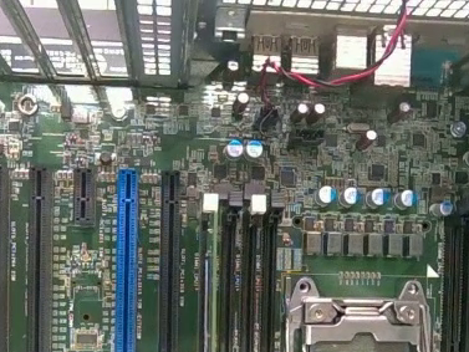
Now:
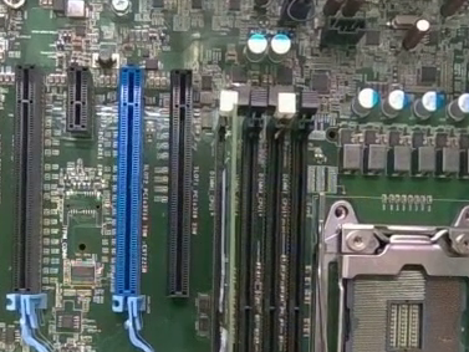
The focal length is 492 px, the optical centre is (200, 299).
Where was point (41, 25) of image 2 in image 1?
[50, 128]
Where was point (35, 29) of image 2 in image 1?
[45, 132]
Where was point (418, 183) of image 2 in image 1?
[369, 262]
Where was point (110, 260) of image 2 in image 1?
[109, 328]
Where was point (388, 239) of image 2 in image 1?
[344, 310]
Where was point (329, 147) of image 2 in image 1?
[295, 232]
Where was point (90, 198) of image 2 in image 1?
[92, 276]
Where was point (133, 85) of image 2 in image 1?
[130, 184]
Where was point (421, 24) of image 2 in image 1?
[369, 134]
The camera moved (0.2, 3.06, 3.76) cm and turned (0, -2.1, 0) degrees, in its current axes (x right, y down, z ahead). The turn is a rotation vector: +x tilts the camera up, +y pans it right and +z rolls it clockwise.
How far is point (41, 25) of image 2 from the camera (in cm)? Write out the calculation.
Same point in image 1: (50, 128)
Lens distortion: small
Corrected for the turn = (50, 128) rotated by (0, 2.1, 0) degrees = (69, 130)
Parallax in y = 130 - 25 = 105 px
Pixels from centre = 130 - 299 = -169 px
Depth = (focal length * move down - pixels from centre * move ahead) / parallax = (492 * 3.06 - (-169) * 3.76) / 105 = (1505.52 - (-635.44)) / 105 = 2140.96 / 105 = 20.4 cm
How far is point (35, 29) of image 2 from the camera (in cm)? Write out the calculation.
Same point in image 1: (45, 132)
Lens distortion: small
Corrected for the turn = (45, 132) rotated by (0, 2.1, 0) degrees = (65, 134)
Parallax in y = 134 - 29 = 105 px
Pixels from centre = 134 - 299 = -165 px
Depth = (focal length * move down - pixels from centre * move ahead) / parallax = (492 * 3.06 - (-165) * 3.76) / 105 = (1505.52 - (-620.4)) / 105 = 2125.92 / 105 = 20.2 cm
